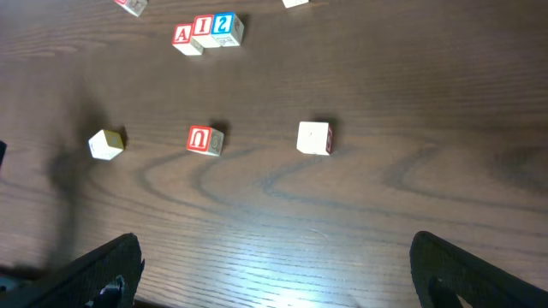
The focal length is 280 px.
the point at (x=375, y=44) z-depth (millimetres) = 306
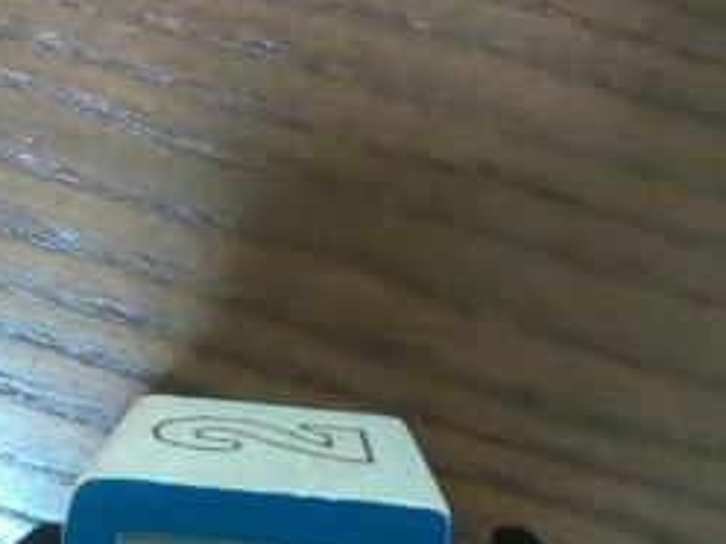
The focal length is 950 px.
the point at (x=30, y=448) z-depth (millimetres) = 101
